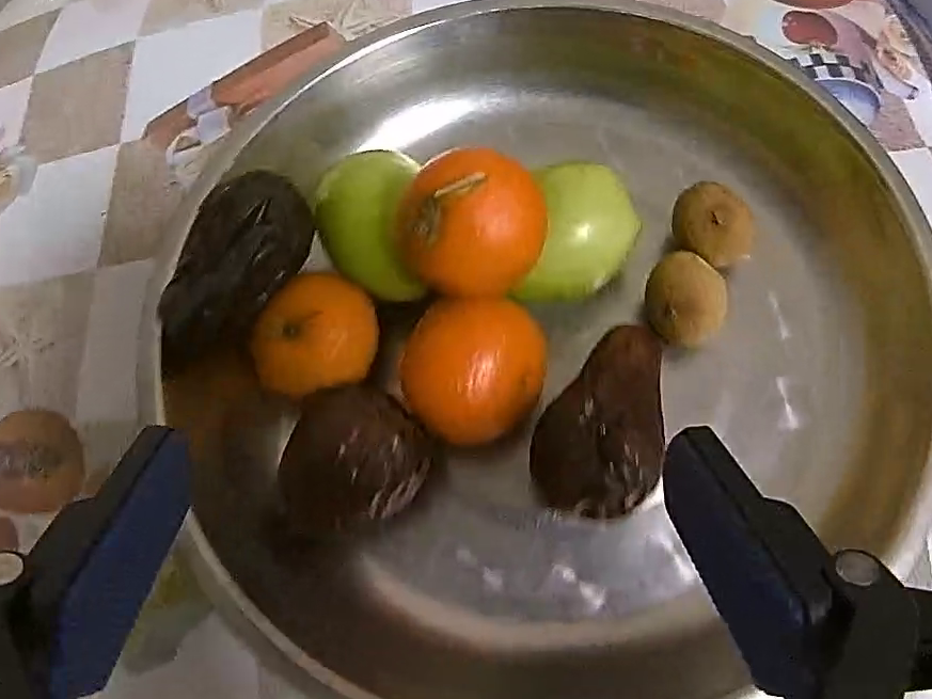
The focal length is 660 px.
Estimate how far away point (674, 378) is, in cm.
18.1
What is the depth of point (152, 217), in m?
0.239
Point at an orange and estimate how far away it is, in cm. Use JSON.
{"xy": [476, 353], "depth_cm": 15.6}
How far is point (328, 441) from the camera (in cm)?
15.8
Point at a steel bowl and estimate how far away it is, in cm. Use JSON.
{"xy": [482, 628], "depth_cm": 15.3}
